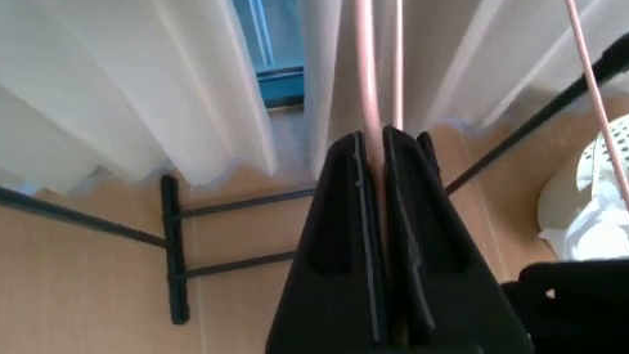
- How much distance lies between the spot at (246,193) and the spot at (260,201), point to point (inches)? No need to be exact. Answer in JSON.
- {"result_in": 2}
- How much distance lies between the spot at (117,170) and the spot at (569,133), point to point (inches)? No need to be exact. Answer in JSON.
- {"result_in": 53}
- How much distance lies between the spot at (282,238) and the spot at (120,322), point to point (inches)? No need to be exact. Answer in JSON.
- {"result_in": 18}
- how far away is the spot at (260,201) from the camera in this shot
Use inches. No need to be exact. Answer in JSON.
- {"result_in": 48}
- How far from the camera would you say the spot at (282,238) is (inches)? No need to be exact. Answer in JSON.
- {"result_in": 47}
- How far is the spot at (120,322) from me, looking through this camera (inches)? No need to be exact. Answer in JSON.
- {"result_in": 44}
